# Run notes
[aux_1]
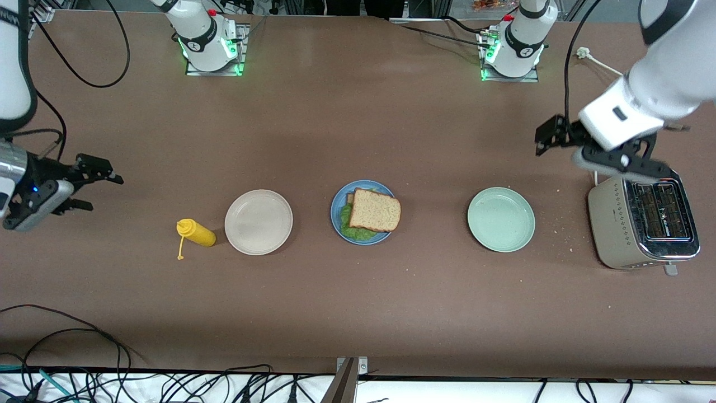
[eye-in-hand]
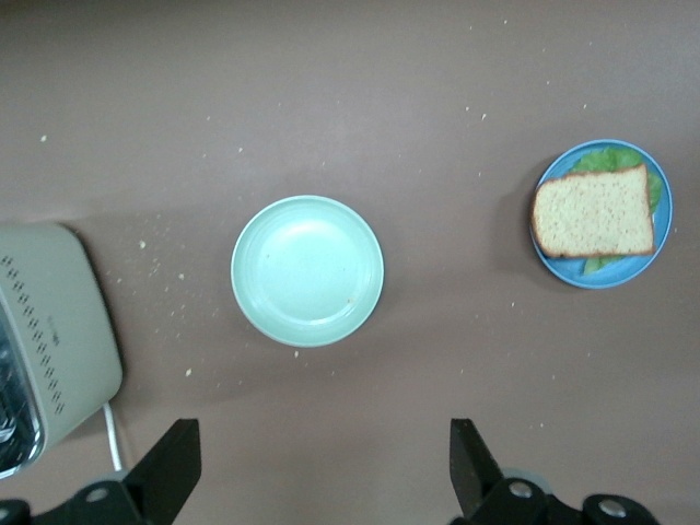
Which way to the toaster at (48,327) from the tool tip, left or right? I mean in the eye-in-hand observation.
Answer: left
